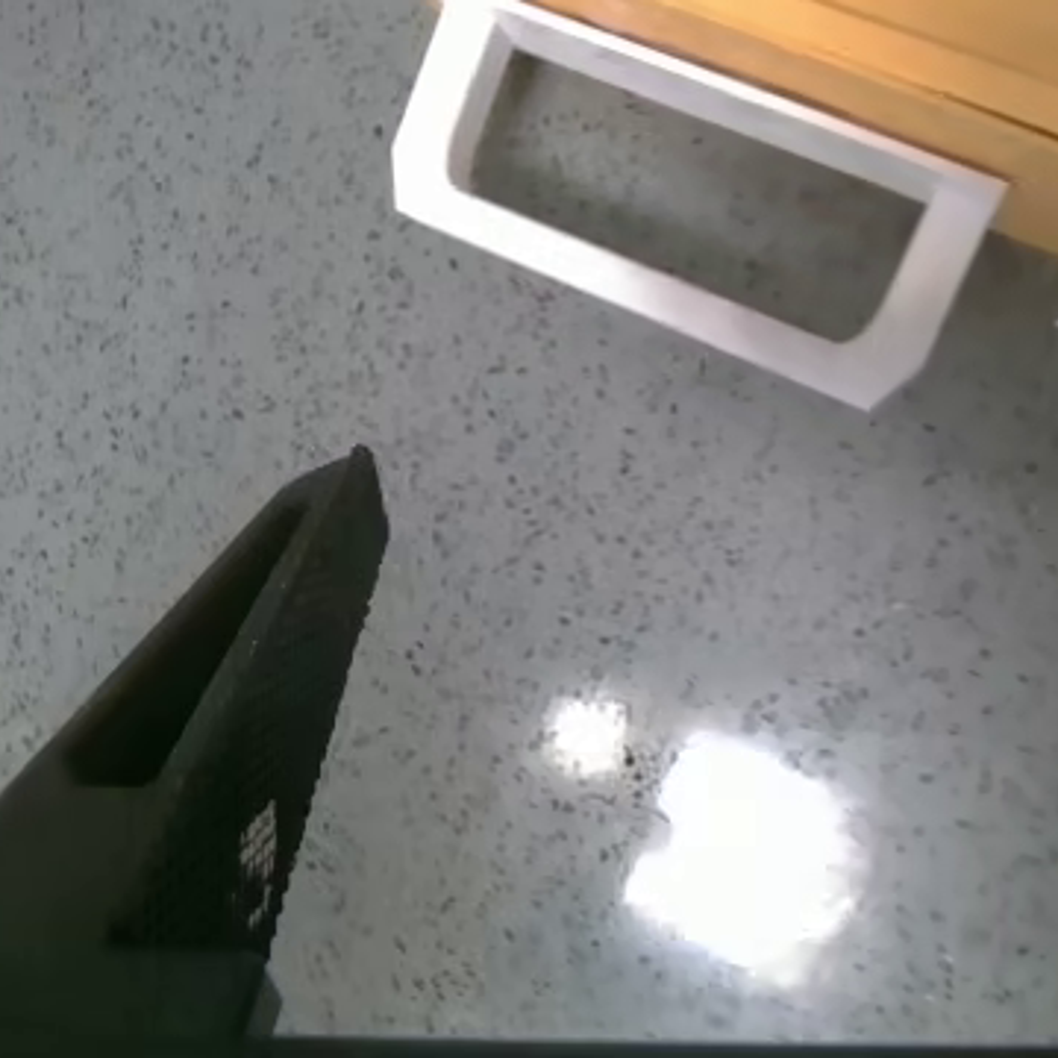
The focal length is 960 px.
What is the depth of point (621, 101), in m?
0.273
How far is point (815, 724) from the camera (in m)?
0.275
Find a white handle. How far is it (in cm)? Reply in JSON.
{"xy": [853, 368], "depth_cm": 22.5}
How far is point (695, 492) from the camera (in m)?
0.277
